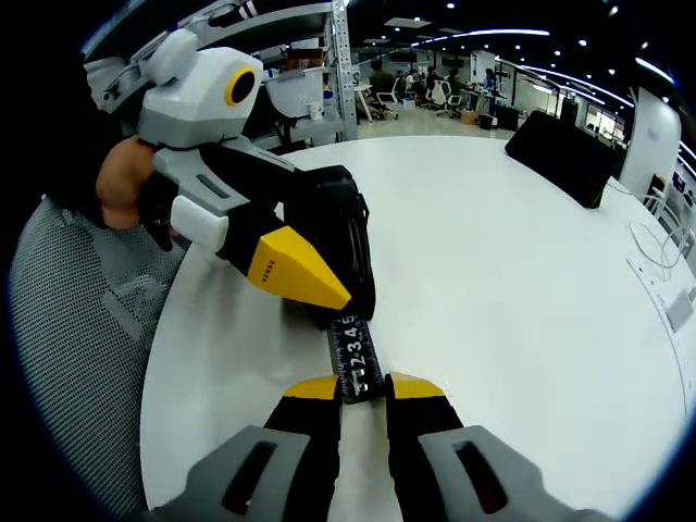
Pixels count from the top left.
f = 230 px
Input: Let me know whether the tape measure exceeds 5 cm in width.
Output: no
